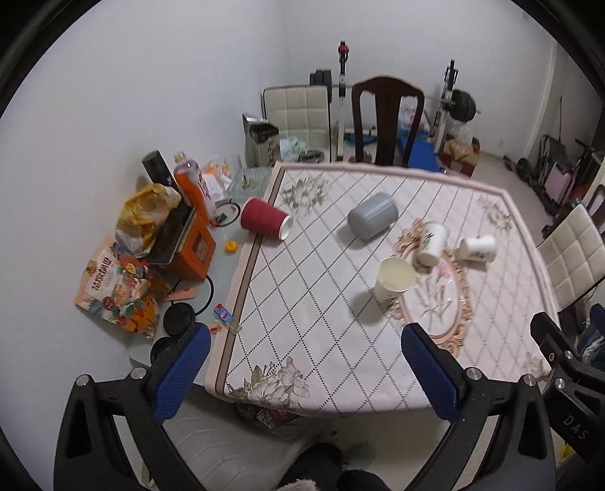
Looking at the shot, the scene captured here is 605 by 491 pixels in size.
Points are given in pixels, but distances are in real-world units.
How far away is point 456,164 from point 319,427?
7.805 ft

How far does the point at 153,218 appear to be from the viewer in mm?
451

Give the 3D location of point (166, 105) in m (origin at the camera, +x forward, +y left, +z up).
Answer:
(0.485, 0.403, 0.443)

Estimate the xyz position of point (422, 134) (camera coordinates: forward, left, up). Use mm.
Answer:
(1748, -1106, 1137)

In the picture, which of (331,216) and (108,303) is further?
(331,216)

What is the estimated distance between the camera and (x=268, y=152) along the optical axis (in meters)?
1.097

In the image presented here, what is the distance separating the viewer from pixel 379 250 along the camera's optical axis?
1.744 ft

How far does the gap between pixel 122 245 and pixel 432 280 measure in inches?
28.32

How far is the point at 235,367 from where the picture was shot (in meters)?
0.402

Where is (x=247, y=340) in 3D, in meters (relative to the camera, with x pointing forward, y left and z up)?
(0.434, 0.113, -0.168)

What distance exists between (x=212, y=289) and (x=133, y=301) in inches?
7.55

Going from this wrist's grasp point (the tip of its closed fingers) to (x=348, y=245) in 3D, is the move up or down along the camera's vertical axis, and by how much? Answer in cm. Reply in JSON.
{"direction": "up", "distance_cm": 6.0}

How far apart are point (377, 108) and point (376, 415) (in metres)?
1.339

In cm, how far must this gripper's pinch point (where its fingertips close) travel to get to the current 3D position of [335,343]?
32.3

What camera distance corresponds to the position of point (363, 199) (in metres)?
0.633

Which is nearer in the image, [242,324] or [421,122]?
[242,324]

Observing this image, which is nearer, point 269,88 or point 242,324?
point 242,324

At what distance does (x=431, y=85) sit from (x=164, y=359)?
2.654 m

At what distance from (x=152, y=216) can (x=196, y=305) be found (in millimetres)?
233

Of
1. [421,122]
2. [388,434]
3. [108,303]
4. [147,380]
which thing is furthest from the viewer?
[421,122]

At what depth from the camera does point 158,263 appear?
0.405 m

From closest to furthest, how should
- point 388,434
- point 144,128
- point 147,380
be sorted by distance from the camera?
point 147,380, point 144,128, point 388,434

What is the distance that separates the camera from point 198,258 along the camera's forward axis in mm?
496

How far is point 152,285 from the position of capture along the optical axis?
1.483 ft

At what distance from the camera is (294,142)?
123.9 centimetres

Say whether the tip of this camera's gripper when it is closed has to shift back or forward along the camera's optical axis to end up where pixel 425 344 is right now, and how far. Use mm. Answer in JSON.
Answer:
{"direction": "back", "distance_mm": 42}

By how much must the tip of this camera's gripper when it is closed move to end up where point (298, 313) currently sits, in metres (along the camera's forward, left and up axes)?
(0.330, 0.012, -0.081)
